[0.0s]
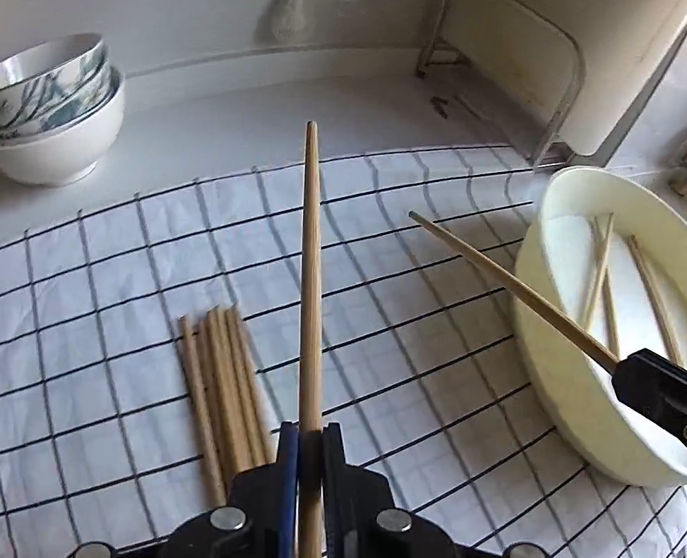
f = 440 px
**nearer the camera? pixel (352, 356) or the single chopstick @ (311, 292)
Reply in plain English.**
Between pixel (352, 356) and the single chopstick @ (311, 292), the lens is nearest to the single chopstick @ (311, 292).

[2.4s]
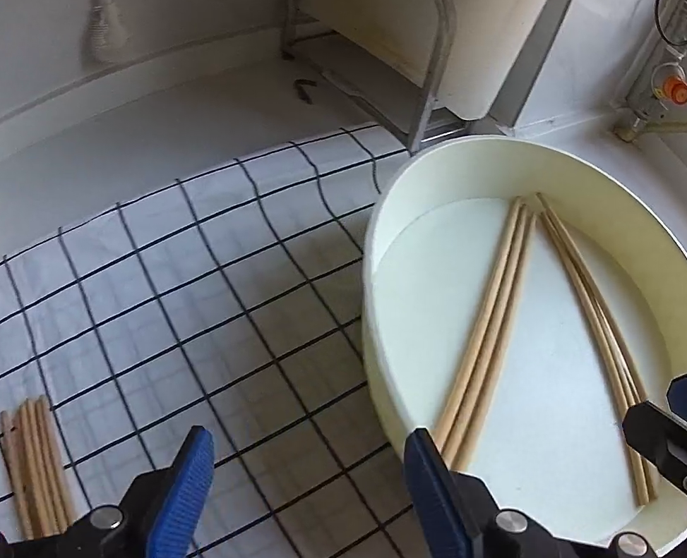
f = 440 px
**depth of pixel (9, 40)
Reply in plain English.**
Pixel (9, 40) lies at roughly 10.1 in from the camera.

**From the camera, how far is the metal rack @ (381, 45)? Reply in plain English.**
Relative to the camera, the metal rack @ (381, 45) sits at a depth of 13.5 in.

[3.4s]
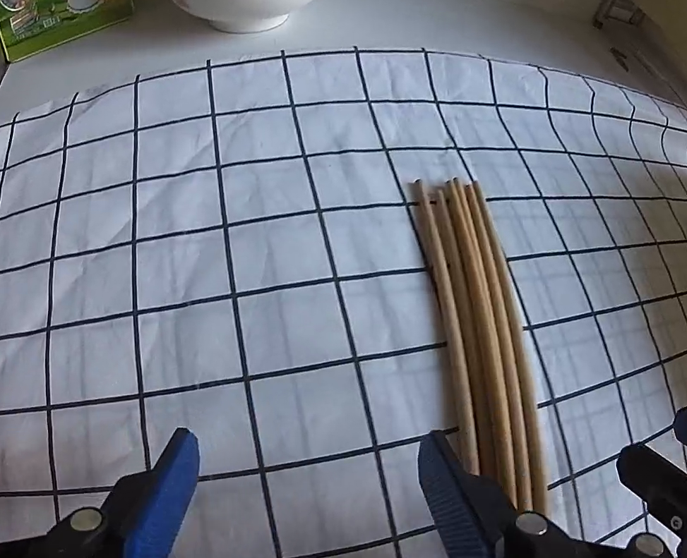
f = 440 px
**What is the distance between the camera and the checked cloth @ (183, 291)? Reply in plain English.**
Seen from the camera, the checked cloth @ (183, 291) lies at a depth of 7.5 in.

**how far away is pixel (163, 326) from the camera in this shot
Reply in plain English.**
Seen from the camera, pixel (163, 326) lies at a depth of 7.1 in.

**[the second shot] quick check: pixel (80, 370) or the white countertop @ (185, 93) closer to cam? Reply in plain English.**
In the comparison between pixel (80, 370) and the white countertop @ (185, 93), the closer to the camera is pixel (80, 370).

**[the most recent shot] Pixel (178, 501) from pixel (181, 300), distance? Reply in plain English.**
The 3D distance between pixel (178, 501) and pixel (181, 300) comes to 4.4 in.

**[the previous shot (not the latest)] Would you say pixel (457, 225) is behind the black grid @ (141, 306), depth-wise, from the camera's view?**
Yes

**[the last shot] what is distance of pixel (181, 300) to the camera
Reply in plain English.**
As far as I can tell, pixel (181, 300) is 7.4 in from the camera.

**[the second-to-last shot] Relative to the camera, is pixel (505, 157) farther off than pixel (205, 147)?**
No

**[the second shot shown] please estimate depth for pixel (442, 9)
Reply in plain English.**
The estimated depth of pixel (442, 9) from the camera is 10.5 in.

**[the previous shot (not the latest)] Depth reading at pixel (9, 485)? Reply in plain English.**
The z-distance from the camera to pixel (9, 485) is 7.1 in.

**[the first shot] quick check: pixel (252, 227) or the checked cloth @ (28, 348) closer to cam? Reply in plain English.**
Of pixel (252, 227) and the checked cloth @ (28, 348), the camera is closer to the checked cloth @ (28, 348).

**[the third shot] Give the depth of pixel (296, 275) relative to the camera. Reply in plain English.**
The camera is separated from pixel (296, 275) by 7.9 in.

